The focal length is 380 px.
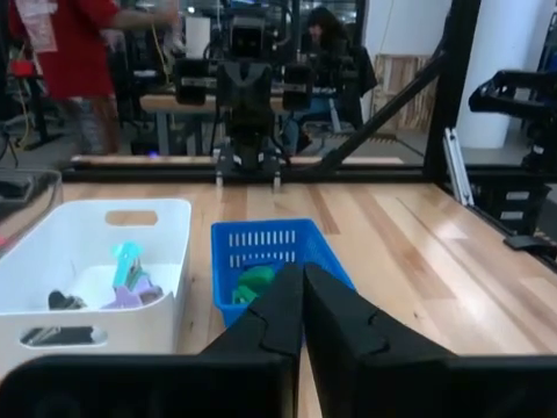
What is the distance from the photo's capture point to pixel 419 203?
64.1 cm

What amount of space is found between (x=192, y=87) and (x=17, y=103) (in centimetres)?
465.9

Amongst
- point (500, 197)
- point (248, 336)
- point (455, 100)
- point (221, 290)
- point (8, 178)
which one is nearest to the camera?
point (248, 336)

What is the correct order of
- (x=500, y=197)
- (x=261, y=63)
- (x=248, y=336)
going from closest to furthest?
(x=248, y=336) < (x=261, y=63) < (x=500, y=197)

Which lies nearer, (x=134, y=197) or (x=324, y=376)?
(x=324, y=376)

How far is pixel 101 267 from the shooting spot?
41.8 centimetres

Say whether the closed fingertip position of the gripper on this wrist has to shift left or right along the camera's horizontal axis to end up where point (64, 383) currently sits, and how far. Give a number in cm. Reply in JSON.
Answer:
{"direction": "left", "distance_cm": 2.7}

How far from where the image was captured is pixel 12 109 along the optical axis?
163.53 inches

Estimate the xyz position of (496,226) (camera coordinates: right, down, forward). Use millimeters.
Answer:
(323, 27, 564)

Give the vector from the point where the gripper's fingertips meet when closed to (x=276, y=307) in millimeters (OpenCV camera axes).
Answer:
(-7, 0, -34)

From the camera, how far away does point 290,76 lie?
0.524 m

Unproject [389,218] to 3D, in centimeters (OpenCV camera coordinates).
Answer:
(16.9, 1.5, 58.0)

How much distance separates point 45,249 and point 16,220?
24.8 centimetres

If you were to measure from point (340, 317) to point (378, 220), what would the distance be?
52.1cm

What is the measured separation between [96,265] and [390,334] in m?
0.422

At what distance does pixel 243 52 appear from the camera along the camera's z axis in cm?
51.3

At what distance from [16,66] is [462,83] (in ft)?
12.903

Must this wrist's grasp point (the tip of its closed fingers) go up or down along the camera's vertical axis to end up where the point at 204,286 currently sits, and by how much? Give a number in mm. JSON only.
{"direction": "down", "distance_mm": 63}

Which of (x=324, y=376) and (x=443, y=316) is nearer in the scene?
(x=324, y=376)

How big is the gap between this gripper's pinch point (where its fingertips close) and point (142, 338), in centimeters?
18.3

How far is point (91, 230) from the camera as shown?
1.332 ft

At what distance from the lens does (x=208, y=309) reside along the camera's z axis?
36.5 cm

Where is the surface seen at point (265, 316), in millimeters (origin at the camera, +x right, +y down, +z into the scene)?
(-3, 20, 71)

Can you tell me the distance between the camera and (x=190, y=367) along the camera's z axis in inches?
1.36

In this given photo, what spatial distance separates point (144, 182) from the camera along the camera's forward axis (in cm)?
69.9

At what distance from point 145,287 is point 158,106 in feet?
5.591

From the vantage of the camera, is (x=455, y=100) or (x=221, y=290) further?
(x=455, y=100)
